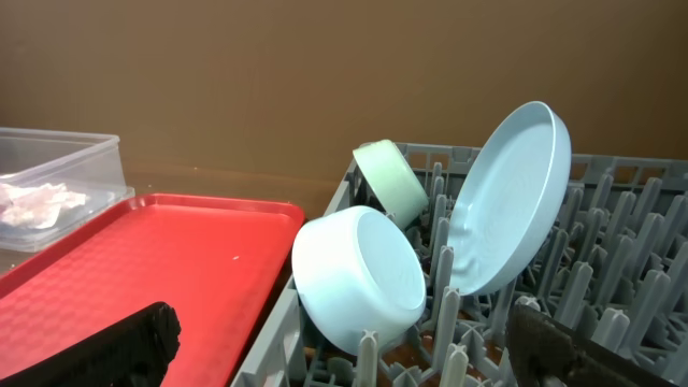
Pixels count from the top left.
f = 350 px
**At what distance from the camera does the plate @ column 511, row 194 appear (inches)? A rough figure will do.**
I'd estimate 13 inches.

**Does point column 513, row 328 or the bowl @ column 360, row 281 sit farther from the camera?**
The bowl @ column 360, row 281 is the farther one.

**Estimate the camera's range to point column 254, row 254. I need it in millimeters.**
It's 439 millimeters away.

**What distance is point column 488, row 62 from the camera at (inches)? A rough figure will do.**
Point column 488, row 62 sits about 20 inches away.

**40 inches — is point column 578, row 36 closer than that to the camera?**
Yep

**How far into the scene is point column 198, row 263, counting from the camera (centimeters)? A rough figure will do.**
Looks like 42 centimeters.

